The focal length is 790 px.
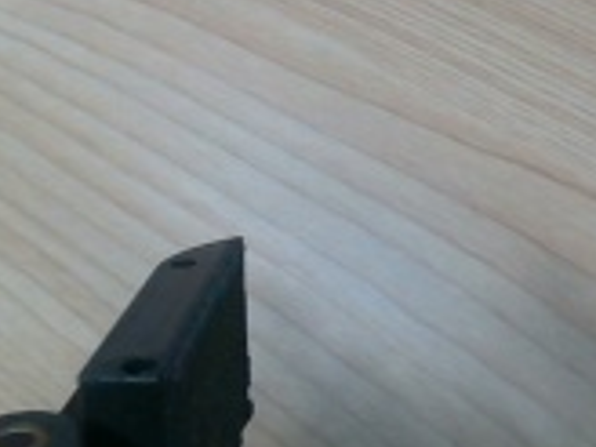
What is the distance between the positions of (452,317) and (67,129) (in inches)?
3.25

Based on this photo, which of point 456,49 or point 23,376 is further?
point 456,49

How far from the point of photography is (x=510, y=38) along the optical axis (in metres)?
0.164

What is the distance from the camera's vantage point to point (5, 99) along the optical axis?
0.163 metres

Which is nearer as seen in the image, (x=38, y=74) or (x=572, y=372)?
(x=572, y=372)

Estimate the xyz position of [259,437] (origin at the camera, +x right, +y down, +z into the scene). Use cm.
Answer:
(-0.6, 3.3, 12.2)

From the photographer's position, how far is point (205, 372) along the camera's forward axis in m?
0.080

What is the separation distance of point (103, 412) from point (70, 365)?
0.065m

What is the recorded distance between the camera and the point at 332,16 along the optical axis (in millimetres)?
170

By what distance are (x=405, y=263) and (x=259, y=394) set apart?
3.4 centimetres

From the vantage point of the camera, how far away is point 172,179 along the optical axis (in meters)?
0.149

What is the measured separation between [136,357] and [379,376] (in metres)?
0.062

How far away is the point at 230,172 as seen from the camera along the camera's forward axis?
15.0cm

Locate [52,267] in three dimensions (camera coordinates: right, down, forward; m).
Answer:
(-0.043, 0.008, 0.141)

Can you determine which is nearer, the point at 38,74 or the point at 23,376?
the point at 23,376

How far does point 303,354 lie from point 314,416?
11 mm

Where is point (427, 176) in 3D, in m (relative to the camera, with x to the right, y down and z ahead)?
(0.024, -0.009, 0.147)

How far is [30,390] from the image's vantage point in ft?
0.422

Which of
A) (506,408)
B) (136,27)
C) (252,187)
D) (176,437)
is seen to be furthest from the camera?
(136,27)

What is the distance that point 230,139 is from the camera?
0.154m

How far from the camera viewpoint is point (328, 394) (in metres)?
0.125

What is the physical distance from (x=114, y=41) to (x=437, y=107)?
0.069 meters

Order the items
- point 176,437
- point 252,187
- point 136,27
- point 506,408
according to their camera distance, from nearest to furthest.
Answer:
1. point 176,437
2. point 506,408
3. point 252,187
4. point 136,27
